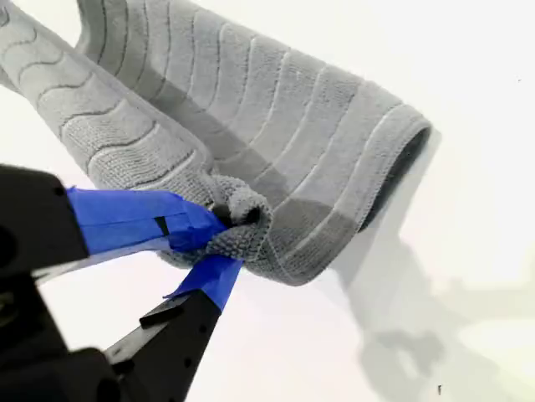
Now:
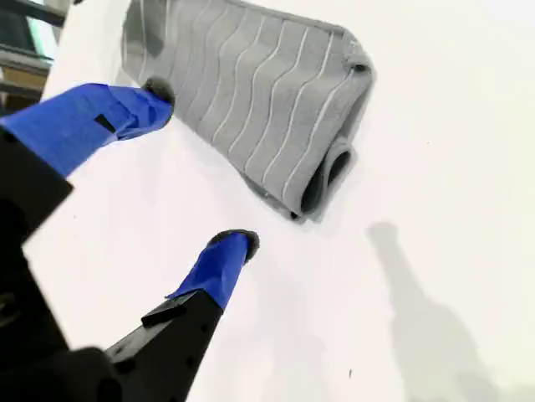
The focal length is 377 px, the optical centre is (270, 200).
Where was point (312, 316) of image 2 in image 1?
[353, 307]
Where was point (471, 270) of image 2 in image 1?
out of view
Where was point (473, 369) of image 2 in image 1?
out of view
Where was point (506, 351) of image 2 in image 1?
out of view
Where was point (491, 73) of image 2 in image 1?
out of view
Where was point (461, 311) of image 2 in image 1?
out of view
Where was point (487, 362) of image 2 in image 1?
out of view
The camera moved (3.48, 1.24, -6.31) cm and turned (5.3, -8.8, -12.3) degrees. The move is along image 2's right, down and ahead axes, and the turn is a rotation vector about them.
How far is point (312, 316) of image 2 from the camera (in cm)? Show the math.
In image 1: (353, 307)
Lens distortion: small
Without the rotation = (353, 307) rotated by (-5.3, 8.8, 12.3) degrees = (389, 374)
Shift in x = 389 - 312 = 77 px
Pixels from centre = 389 - 270 = 119 px
Depth = (focal length × move right - pixels from centre × move ahead) / shift = (377 × 3.48 - 119 × (-6.31)) / 77 = (1311.96 - (-750.89)) / 77 = 2062.85 / 77 = 26.8 cm
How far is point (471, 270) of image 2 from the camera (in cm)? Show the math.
In image 1: out of view, so can't triangulate
Depth ≈ 20.5 cm
